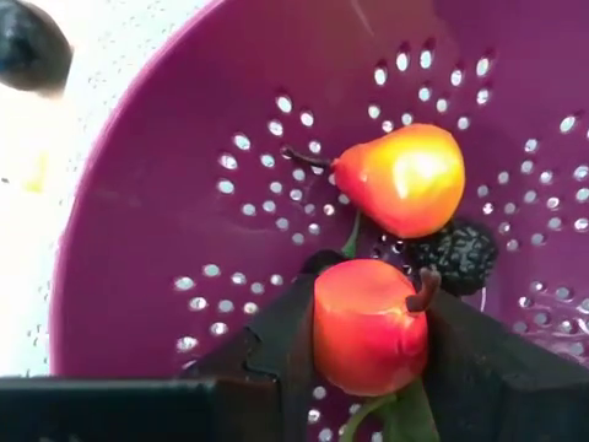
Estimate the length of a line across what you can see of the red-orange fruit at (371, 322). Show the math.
Physical span ≈ 3.1 cm
Opposite edges: (371, 259), (371, 395)
Span in pixels = 395 - 259 = 136 px
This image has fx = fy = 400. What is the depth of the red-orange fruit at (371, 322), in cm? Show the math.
Distance from the camera = focal length × physical span / span in pixels = 400 × 3.1 / 136 = 9.1 cm
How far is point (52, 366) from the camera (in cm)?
7.2
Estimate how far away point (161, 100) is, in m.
0.080
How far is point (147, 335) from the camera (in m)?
0.090
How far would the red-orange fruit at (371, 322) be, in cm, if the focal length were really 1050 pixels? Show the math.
Distance from the camera = focal length × physical span / span in pixels = 1050 × 3.1 / 136 = 23.9 cm
